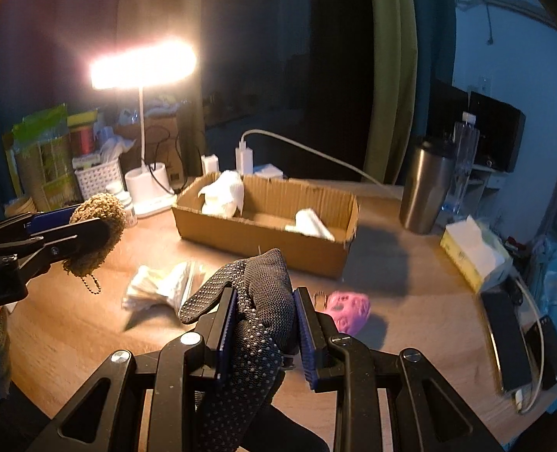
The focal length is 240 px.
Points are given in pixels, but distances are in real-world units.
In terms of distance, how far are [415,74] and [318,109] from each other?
18.32 inches

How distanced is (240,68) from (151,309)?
2.528 feet

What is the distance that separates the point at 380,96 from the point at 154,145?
80.8 centimetres

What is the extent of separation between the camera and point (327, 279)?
0.305 metres

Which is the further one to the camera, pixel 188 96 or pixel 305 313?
pixel 188 96

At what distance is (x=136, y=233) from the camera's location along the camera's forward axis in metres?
0.376

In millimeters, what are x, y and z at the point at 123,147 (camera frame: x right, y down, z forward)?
(-319, -167, 398)

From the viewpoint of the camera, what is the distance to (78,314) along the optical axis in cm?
22.0

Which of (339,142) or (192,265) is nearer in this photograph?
(192,265)

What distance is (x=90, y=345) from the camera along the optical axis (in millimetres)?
189

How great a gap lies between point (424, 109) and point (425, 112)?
0.062 ft

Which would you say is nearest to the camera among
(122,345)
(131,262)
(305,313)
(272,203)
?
(305,313)

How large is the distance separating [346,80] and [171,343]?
987mm

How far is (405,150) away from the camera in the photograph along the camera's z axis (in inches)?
35.14

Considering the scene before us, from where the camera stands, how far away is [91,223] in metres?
0.107

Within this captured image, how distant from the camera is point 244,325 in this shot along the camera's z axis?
96 mm

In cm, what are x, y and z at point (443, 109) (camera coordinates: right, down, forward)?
(103.1, -72.1, 108.5)

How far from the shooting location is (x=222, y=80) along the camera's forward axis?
0.683 meters

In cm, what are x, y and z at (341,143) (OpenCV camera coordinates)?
(26.2, -34.2, 91.9)

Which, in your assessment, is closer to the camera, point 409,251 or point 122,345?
point 122,345

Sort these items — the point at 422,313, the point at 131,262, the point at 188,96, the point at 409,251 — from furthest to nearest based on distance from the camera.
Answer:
1. the point at 188,96
2. the point at 409,251
3. the point at 131,262
4. the point at 422,313

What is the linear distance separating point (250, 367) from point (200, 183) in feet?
1.201

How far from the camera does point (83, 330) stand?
0.203 meters
